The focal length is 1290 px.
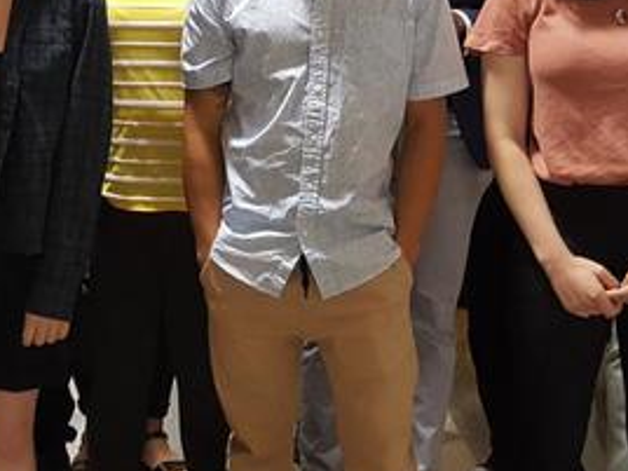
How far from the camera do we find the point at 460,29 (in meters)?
2.54

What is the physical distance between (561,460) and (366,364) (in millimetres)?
404

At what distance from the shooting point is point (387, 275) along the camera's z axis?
2.17m

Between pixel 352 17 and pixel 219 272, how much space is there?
1.57 feet

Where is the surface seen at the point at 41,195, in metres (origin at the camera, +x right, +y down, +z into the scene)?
(-0.45, -0.06, 2.09)

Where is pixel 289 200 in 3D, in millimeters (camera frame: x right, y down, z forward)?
(-42, -58, 2116)

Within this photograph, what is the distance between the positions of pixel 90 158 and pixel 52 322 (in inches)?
11.1

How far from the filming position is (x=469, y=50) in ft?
7.77

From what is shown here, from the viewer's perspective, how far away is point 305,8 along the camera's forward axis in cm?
209

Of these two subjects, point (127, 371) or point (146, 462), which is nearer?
point (127, 371)

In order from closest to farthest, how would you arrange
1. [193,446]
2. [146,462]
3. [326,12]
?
[326,12] → [193,446] → [146,462]

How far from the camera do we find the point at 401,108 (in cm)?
215

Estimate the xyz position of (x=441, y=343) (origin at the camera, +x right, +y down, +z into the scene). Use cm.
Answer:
(26, 22, 276)

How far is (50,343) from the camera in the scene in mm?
2182

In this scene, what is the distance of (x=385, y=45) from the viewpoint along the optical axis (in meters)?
2.11

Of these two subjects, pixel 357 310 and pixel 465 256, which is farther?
pixel 465 256

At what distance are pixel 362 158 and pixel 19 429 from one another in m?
0.76

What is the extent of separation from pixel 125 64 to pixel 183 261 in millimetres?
376

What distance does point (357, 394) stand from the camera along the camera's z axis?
7.27 feet

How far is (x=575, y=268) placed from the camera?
87.4 inches

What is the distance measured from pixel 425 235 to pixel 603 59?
2.00 feet

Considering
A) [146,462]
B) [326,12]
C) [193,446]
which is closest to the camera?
[326,12]
